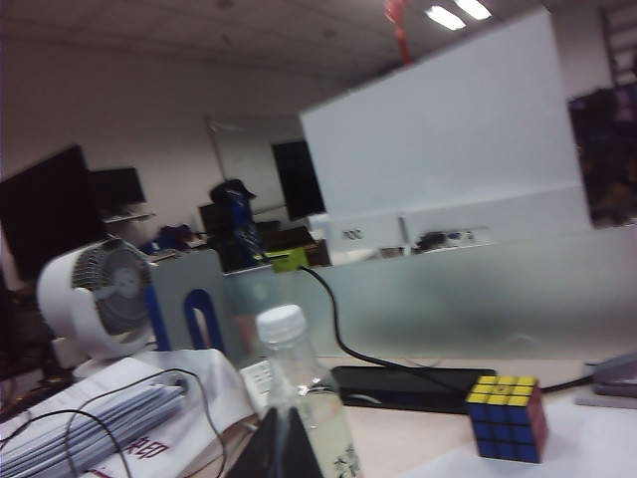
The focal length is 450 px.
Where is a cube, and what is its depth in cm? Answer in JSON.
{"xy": [508, 419], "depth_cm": 42.6}
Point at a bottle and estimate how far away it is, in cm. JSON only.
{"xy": [304, 399], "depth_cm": 37.6}
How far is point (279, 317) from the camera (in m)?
0.375
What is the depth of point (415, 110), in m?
0.785
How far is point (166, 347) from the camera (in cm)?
80.2
